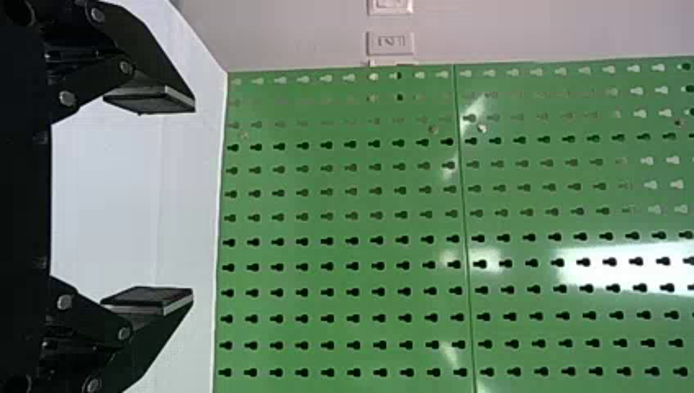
Query: Give me the depth of point <319, 338>. Answer in a sentence.
Result: Point <319, 338> lies at roughly 63.4 cm from the camera.
Query: Give me the depth of point <408, 289>. Answer in a sentence.
Result: Point <408, 289> lies at roughly 66.2 cm from the camera.
Query: Give me the depth of point <333, 195>. Answer in a sentence.
Result: Point <333, 195> lies at roughly 68.8 cm from the camera.
Query: Give me the depth of point <498, 261>. Answer in a sentence.
Result: Point <498, 261> lies at roughly 65.5 cm from the camera.
Query: Give me the depth of point <588, 23>. Answer in a sentence.
Result: Point <588, 23> lies at roughly 88.9 cm from the camera.
Query: Give me the depth of point <657, 271>. Answer in a sentence.
Result: Point <657, 271> lies at roughly 64.3 cm from the camera.
Query: For this image, determine the depth of point <552, 136>. Answer in a sentence.
Result: From where the picture was taken, point <552, 136> is about 69.0 cm away.
Query: How long would a straight line from point <408, 289> to point <319, 338> be? Answer in a sentence.
Result: The segment joining point <408, 289> and point <319, 338> has a length of 18.5 cm.
